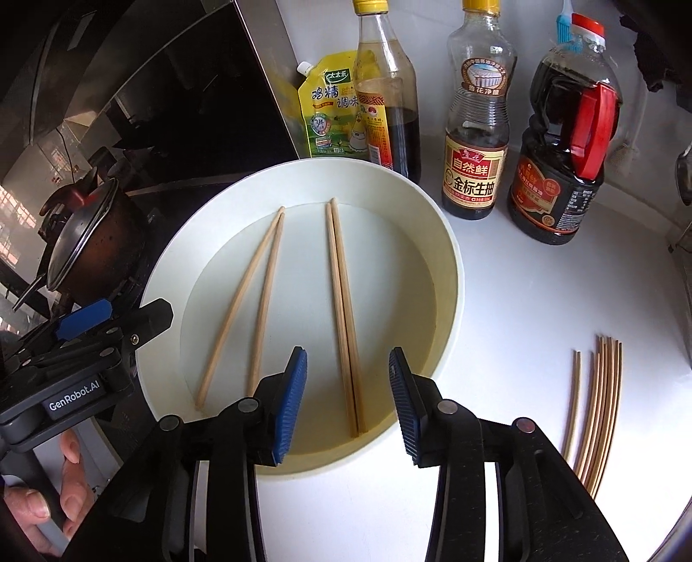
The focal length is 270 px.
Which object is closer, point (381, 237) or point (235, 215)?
point (381, 237)

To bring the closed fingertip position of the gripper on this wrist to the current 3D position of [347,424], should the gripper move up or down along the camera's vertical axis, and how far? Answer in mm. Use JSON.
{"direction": "down", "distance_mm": 59}

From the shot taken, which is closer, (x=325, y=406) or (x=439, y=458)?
(x=439, y=458)

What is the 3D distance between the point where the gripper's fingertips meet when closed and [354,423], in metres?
0.073

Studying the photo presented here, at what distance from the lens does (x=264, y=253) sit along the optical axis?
276 mm

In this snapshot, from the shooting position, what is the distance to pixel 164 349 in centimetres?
21.7

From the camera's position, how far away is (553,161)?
6.57 inches

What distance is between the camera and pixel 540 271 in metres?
0.229

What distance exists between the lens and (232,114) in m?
0.295

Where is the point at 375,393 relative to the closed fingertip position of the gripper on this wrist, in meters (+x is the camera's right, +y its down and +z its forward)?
(0.020, 0.037, 0.058)

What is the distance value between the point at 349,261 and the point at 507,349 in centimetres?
16.8

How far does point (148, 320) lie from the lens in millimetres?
114

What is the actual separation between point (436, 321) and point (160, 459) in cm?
20.0

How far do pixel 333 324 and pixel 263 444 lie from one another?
0.157 m

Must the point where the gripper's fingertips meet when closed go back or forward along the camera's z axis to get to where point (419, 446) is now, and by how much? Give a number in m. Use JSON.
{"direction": "back", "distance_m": 0.062}

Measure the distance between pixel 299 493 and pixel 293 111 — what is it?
45.1 centimetres

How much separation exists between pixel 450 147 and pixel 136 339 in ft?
0.949

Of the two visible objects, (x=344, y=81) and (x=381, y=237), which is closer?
(x=381, y=237)

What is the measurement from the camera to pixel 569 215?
0.194 meters

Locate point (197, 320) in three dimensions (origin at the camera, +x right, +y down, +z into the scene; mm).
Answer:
(-161, 28, 253)

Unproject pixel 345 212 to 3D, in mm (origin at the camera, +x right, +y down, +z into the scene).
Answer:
(-2, -90, 281)

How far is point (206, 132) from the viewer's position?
0.336 metres

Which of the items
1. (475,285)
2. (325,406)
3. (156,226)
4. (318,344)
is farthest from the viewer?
(156,226)

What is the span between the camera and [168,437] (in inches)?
2.28

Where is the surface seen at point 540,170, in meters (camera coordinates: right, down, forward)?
(0.184, -0.119, 0.184)

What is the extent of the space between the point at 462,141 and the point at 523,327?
0.592ft

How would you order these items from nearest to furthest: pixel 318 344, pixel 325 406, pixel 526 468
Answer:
pixel 526 468 < pixel 325 406 < pixel 318 344
